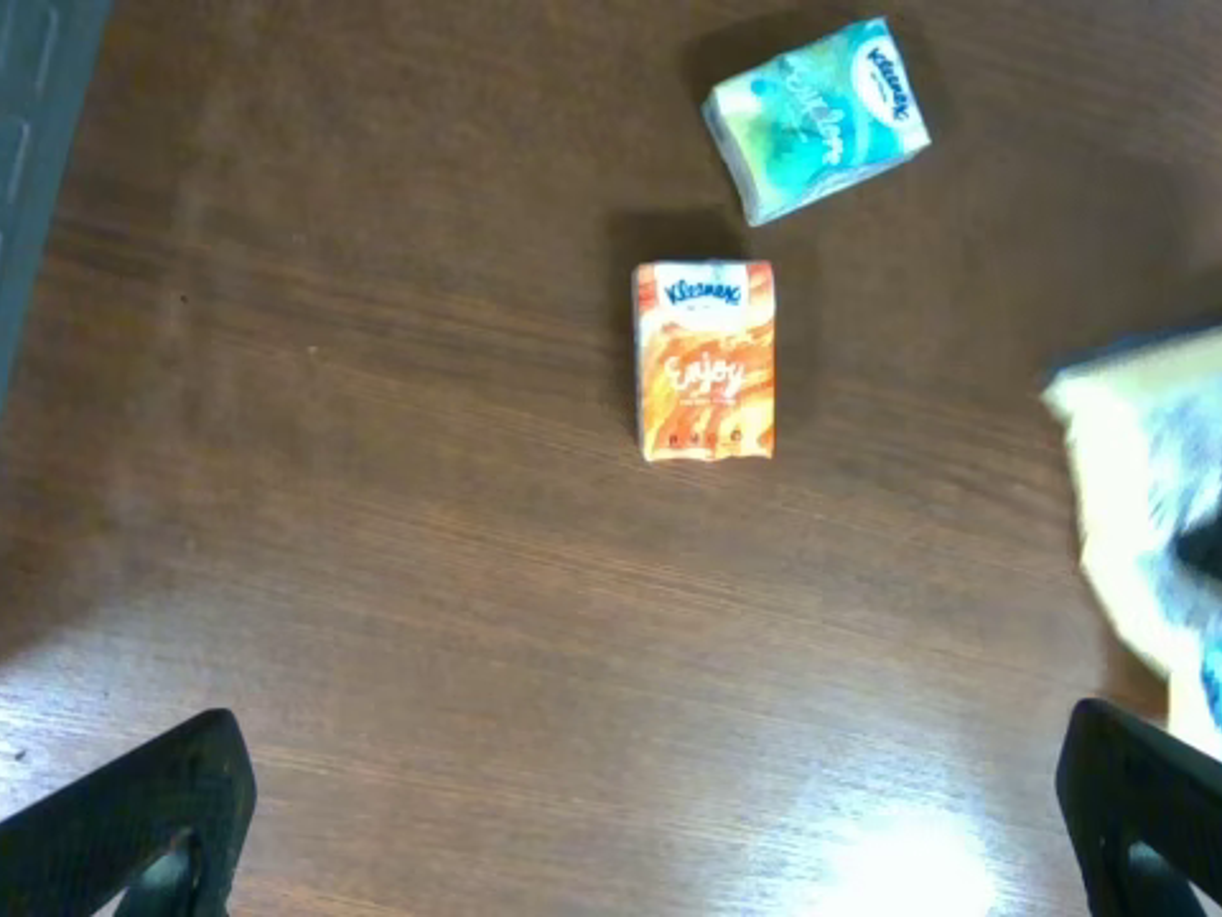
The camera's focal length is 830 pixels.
Q1. How wide does the hand have to open to take the orange pack?
A1. Around 51 mm

Q2. what length is the orange pack
A2. Around 73 mm

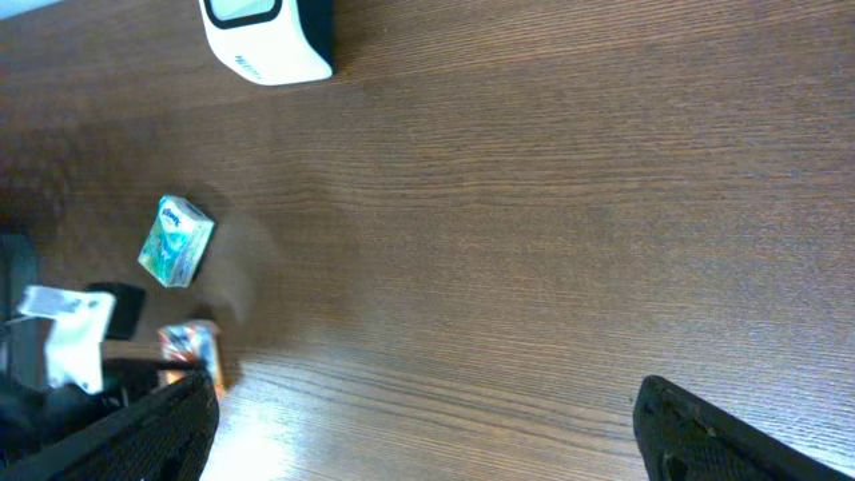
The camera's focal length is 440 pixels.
Q3. How wide does the hand have to open to take the green tissue pack?
A3. Around 54 mm

Q4. what length is the green tissue pack
A4. Around 78 mm

